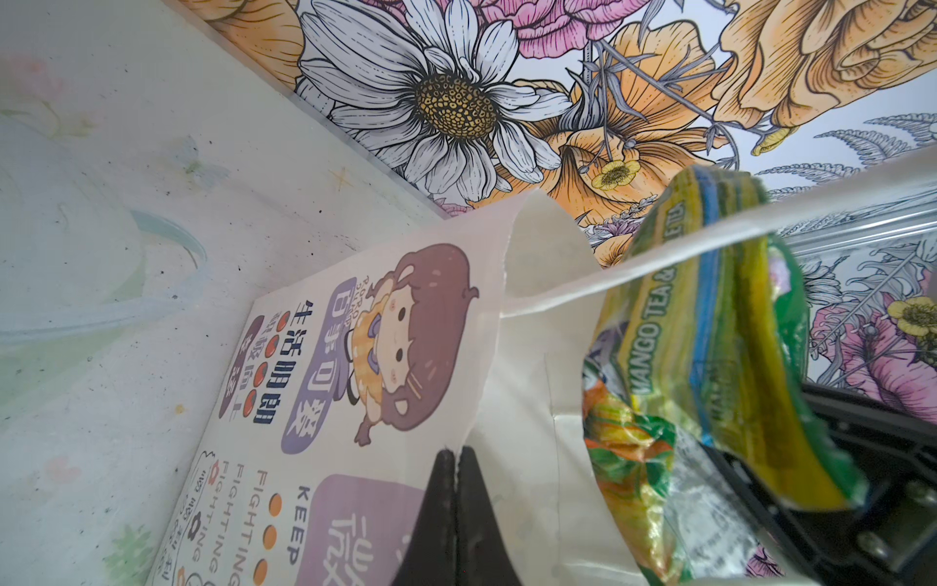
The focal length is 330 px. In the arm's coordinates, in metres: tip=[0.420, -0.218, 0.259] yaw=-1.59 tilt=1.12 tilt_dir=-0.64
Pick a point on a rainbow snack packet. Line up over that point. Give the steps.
Rainbow snack packet: pixel (698, 355)
Where the gripper would land: (375, 460)
Gap right in the picture ≈ 0.027 m
Gap up in the picture ≈ 0.028 m
Picture right, in the arm's axes = (cos(yaw), sin(yaw)) = (cos(-1.59), sin(-1.59)) = (-0.019, -1.000)
Picture up, in the arm's axes = (-sin(yaw), cos(yaw)) = (1.000, -0.019)
Move = gap right · picture right + gap up · picture up = 0.027 · (-0.019, -1.000) + 0.028 · (1.000, -0.019) = (0.027, -0.028) m
Goal = tip + move = (0.420, -0.218) + (0.027, -0.028) = (0.447, -0.246) m
Length of the move = √(0.027² + (-0.028)²) = 0.039 m
Lined up already (within 0.02 m)? 0.039 ≥ 0.02, so no
